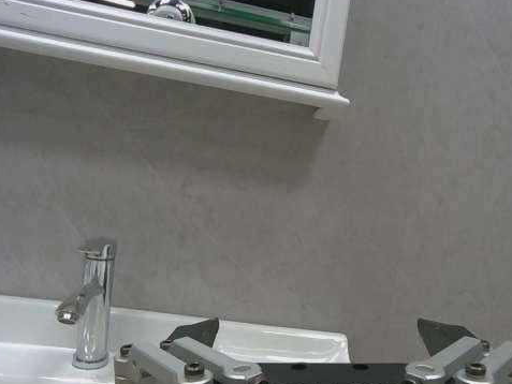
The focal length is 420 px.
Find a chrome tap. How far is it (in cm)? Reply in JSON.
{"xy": [87, 303], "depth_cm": 55.6}
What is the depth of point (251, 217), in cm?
71.3
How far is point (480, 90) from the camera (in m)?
0.749
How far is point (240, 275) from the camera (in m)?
0.720
